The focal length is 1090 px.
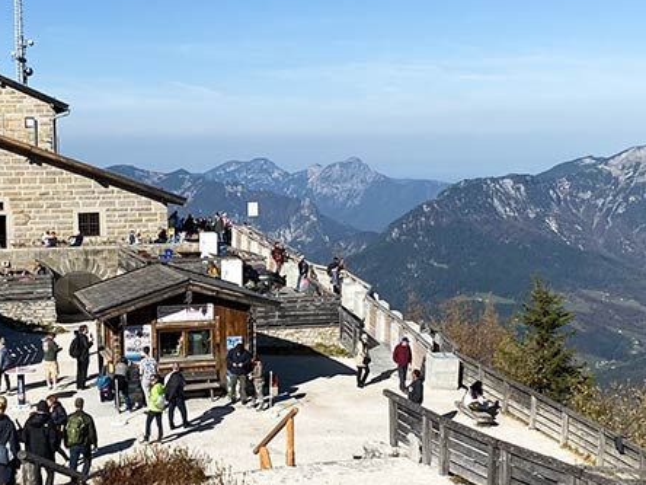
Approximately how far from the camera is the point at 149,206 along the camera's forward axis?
37.4 m

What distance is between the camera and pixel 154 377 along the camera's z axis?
1918 centimetres

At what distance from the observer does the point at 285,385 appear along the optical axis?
2381cm

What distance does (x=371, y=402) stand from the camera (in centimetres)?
2241

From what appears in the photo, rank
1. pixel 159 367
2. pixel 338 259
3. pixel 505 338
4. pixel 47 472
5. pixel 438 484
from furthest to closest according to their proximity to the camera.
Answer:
pixel 505 338
pixel 338 259
pixel 159 367
pixel 438 484
pixel 47 472

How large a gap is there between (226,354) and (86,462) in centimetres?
736

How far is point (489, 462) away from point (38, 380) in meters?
11.6

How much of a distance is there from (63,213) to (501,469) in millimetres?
24407

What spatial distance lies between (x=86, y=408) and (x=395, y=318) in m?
8.71

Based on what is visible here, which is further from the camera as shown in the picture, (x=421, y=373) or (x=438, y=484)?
(x=421, y=373)

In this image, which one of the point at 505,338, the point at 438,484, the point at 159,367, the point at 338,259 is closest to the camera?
the point at 438,484

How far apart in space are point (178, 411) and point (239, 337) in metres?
2.40

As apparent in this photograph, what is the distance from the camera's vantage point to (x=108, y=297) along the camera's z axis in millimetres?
22250

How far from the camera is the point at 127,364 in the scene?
69.0 feet

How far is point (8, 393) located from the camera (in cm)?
2208

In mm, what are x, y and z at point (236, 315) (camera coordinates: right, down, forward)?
(-1766, 1484, 22060)

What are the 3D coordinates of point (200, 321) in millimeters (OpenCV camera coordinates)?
(-2481, 1588, 21810)

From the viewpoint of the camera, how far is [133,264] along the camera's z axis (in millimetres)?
33756

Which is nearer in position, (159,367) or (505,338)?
(159,367)

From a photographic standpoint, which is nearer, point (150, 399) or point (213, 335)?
point (150, 399)

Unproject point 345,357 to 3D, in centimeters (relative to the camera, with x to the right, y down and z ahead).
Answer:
(54, 285, 2701)

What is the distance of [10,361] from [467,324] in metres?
44.9

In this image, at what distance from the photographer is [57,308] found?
30.9 meters
